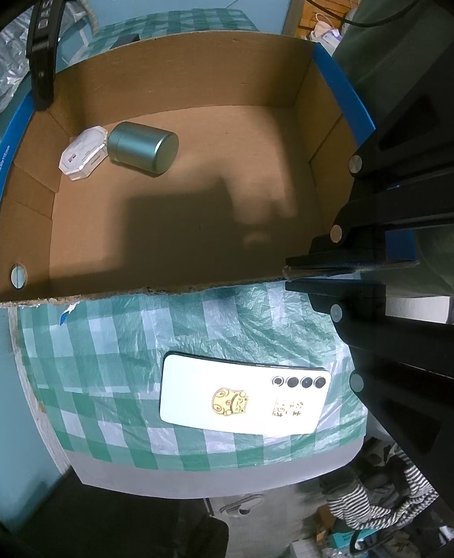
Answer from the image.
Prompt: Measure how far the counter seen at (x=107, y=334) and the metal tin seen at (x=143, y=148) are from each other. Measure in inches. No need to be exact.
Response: 7

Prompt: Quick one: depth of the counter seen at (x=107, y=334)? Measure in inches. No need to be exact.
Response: 8

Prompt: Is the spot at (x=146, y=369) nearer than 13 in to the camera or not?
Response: Yep

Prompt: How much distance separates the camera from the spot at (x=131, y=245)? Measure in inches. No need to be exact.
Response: 8

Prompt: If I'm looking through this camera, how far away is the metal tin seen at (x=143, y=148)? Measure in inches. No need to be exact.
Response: 7

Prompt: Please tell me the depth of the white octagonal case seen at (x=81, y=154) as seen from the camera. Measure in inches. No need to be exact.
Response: 7

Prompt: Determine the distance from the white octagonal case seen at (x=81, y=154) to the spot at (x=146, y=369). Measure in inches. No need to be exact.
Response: 9

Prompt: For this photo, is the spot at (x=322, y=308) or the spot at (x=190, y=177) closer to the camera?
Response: spot at (x=322, y=308)

